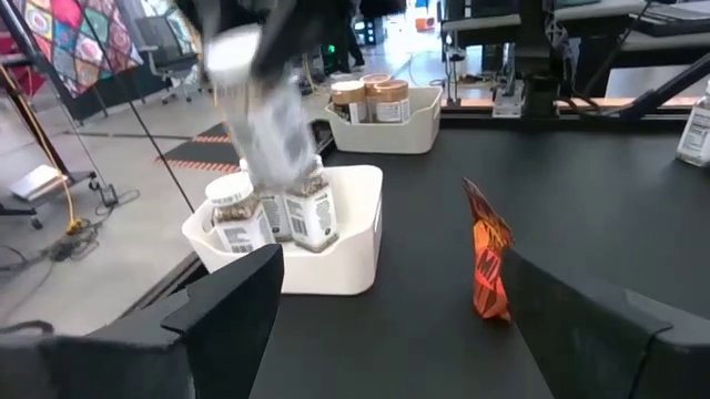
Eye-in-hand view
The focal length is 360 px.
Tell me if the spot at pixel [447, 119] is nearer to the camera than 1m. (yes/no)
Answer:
Yes
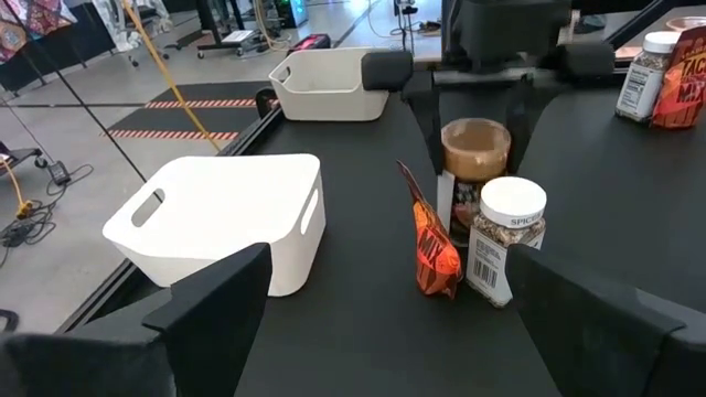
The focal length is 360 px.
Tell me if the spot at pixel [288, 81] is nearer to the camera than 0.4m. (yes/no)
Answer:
No
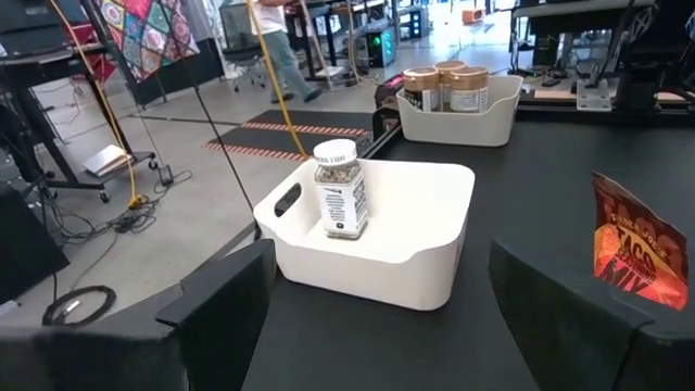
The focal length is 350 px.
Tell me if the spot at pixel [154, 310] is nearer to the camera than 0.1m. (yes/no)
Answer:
Yes
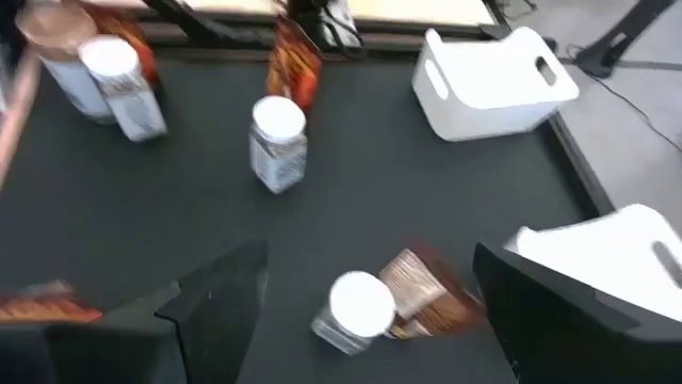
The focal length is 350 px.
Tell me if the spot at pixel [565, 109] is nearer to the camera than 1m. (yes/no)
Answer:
No
